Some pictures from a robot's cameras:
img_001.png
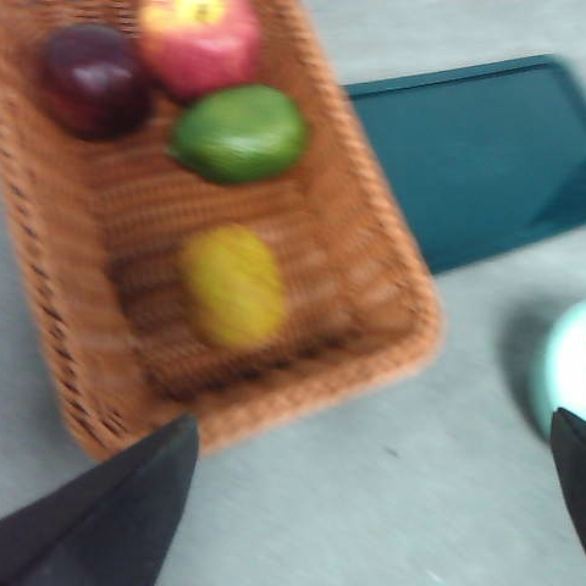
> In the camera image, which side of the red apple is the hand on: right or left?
Right
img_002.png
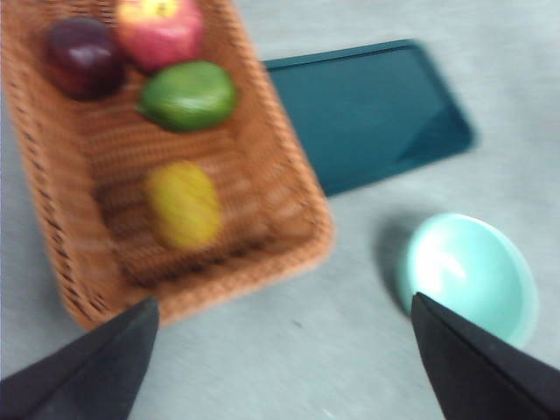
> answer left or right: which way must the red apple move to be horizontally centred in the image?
Right
